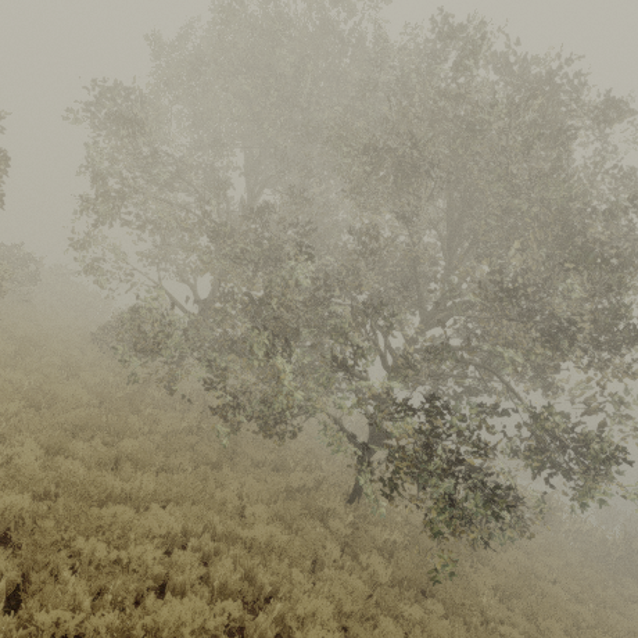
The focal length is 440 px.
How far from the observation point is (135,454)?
29.1 feet

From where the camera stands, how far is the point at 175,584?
20.0 feet

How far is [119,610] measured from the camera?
5411 millimetres

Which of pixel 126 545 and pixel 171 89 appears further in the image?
pixel 171 89

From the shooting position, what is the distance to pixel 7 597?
4.93 meters

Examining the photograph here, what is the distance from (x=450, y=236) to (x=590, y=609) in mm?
10639

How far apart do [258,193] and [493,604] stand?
13.1m

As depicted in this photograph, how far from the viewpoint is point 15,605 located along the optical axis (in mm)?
4877

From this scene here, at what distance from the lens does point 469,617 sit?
9.32 m

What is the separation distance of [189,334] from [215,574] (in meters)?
7.81

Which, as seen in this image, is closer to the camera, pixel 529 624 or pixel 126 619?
pixel 126 619

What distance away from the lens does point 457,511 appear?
8.40 meters

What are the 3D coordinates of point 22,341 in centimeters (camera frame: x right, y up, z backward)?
(-965, -73, -1360)

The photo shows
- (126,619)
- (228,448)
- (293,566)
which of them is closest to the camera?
(126,619)

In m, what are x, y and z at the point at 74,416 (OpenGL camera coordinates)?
(-5.50, -2.17, -9.56)

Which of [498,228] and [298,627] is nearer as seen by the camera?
[298,627]

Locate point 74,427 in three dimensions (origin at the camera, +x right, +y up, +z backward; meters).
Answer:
(-5.45, -2.40, -9.49)

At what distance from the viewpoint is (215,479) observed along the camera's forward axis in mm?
10449

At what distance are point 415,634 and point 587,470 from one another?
5268mm

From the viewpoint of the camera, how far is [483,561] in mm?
13166

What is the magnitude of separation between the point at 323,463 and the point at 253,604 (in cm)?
796

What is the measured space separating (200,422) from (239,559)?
561cm

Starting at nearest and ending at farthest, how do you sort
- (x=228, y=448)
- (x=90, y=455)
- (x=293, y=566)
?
(x=293, y=566)
(x=90, y=455)
(x=228, y=448)
